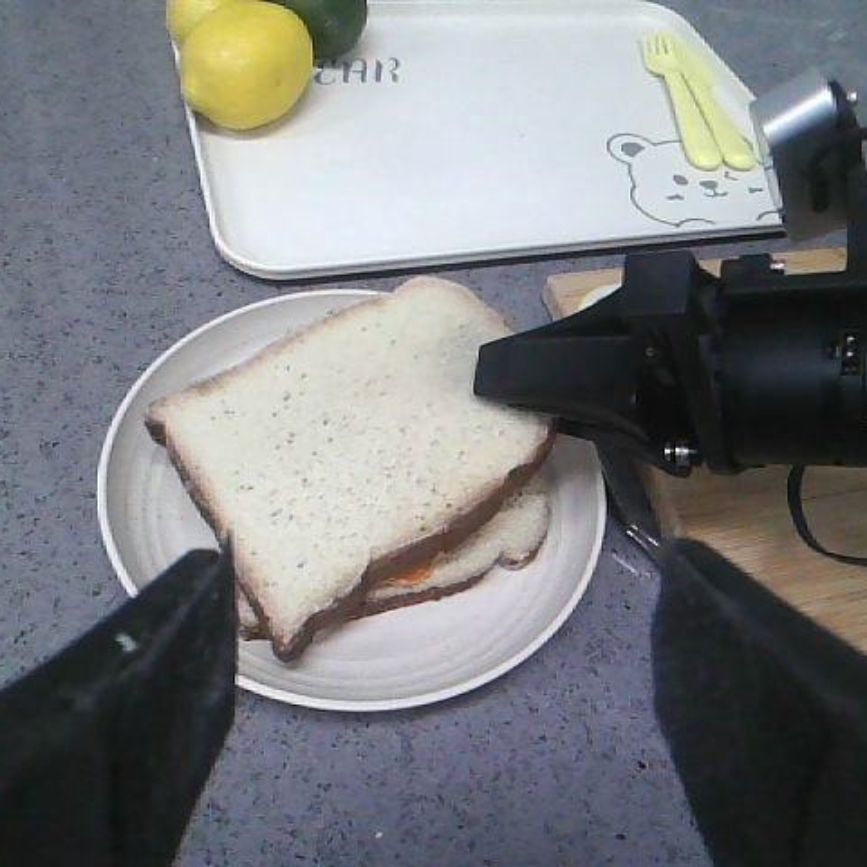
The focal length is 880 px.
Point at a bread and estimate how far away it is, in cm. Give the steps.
Position in the image: (342, 456)
Edges: (216, 534), (469, 391)
Span in the image = sqrt((469 - 216)**2 + (534 - 391)**2) = 291 px
Physical span ~ 10.8 cm
Distance = focal length * physical span / span in the image = 880 * 10.8 / 291 = 32.7 cm
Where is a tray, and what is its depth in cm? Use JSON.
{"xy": [463, 139], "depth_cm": 55.1}
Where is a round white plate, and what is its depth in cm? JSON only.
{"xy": [430, 651], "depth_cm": 32.7}
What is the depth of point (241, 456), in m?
0.323
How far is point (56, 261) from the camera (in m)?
0.438
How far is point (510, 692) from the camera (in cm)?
32.7
